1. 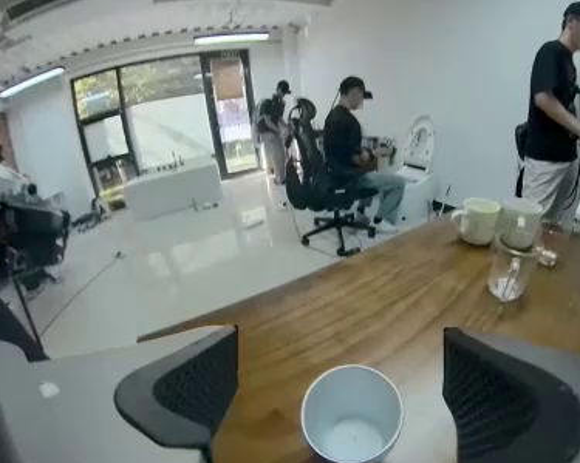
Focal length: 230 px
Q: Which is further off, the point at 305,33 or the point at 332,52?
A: The more distant is the point at 305,33.
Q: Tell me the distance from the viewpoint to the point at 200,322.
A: 40cm.
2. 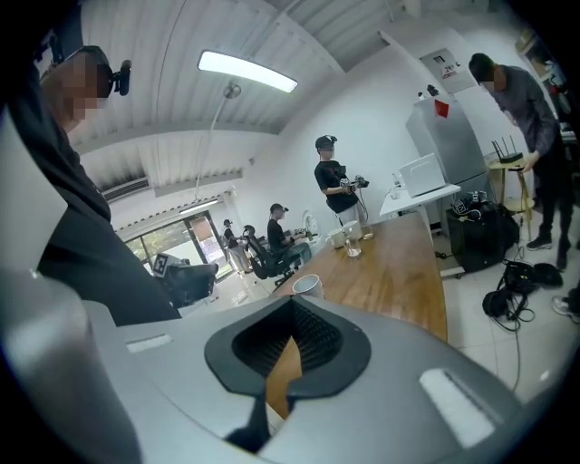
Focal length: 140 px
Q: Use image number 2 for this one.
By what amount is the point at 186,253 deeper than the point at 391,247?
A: Just about 345cm.
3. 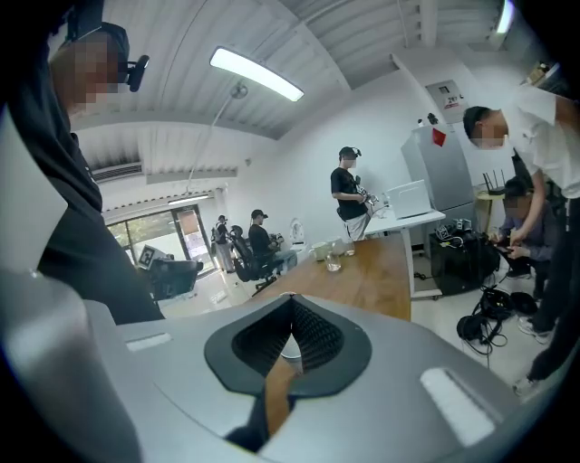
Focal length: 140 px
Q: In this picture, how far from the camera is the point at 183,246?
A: It's roughly 392cm from the lens.
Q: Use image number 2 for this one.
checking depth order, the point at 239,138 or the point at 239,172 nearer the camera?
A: Pretty sure it's the point at 239,138.
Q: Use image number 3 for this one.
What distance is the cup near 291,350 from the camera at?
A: Its depth is about 26cm.
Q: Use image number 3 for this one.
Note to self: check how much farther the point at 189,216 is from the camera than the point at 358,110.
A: 264cm.
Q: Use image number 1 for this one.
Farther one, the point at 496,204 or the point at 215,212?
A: The point at 215,212 sits farther back.
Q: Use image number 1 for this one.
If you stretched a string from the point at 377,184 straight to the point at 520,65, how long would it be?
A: They're about 145cm apart.
